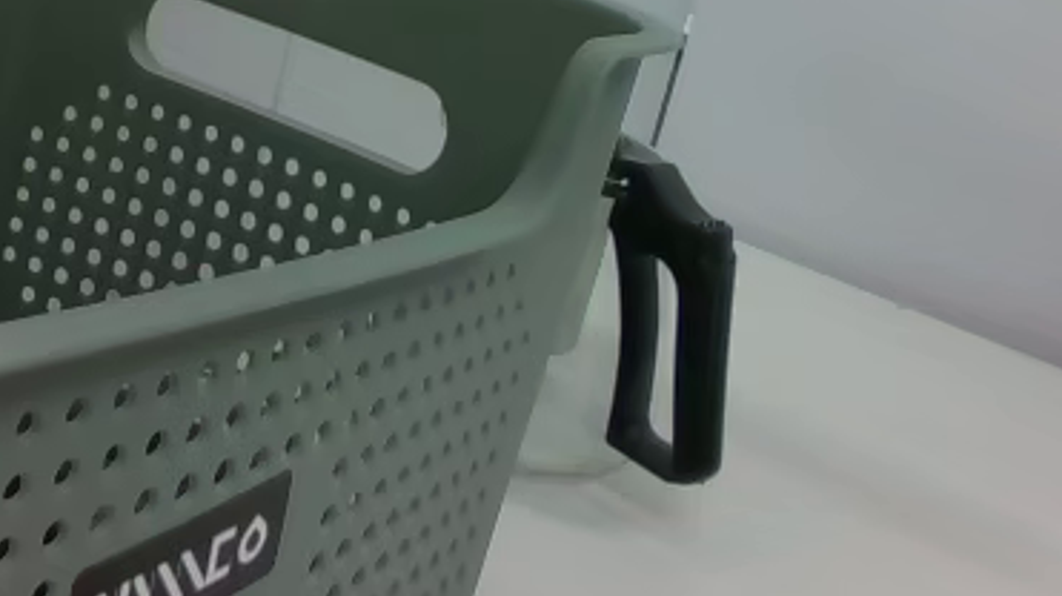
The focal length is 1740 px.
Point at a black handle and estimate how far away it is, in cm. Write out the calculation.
Location: (662, 224)
Opposite edges: (669, 479), (673, 167)
Size in the image = √((673 − 669)² + (479 − 167)²) = 312 px
True size ≈ 10.9 cm
Distance from the camera = focal length × true size ÷ size in the image = 1740 × 10.9 ÷ 312 = 60.8 cm
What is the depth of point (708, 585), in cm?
57.8
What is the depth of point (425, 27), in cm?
47.6
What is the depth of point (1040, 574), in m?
0.650
